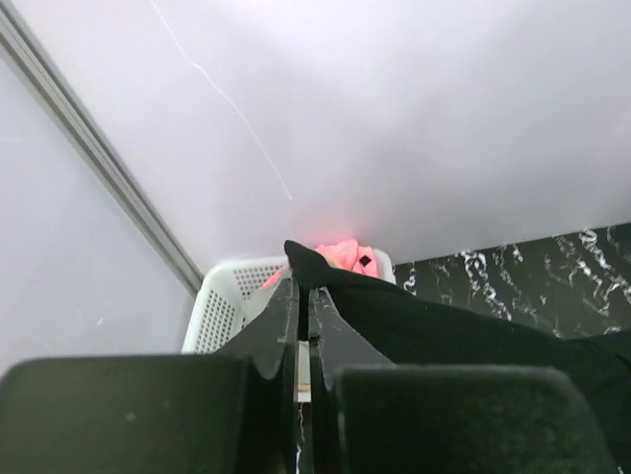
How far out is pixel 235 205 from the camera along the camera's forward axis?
0.669 metres

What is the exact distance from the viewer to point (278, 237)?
0.736 meters

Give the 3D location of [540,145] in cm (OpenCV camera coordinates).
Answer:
(34.3, -13.9, 61.9)

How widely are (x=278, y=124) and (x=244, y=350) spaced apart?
0.511 metres

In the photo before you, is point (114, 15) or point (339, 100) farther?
point (339, 100)

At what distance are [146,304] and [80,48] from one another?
36.8cm

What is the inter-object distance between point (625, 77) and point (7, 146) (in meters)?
0.766

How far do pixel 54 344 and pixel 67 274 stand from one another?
84mm

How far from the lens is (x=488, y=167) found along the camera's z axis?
646 mm

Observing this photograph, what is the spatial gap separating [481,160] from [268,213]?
1.150 feet

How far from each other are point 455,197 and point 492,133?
13.0cm

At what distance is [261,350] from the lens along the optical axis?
84mm

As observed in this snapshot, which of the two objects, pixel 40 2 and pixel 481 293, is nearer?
pixel 40 2

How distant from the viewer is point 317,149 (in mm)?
597

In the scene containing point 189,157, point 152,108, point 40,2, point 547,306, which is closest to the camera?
point 40,2

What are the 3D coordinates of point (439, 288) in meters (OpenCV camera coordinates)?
(0.231, 0.096, 0.759)

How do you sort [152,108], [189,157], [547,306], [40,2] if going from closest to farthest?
[40,2]
[152,108]
[189,157]
[547,306]

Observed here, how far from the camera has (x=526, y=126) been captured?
0.591m

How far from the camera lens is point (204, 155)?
0.590 meters

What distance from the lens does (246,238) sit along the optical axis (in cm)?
73.0

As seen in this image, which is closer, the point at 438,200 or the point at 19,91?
the point at 19,91

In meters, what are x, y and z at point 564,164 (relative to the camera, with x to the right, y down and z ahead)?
(0.400, -0.116, 0.651)

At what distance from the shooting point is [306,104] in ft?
1.781
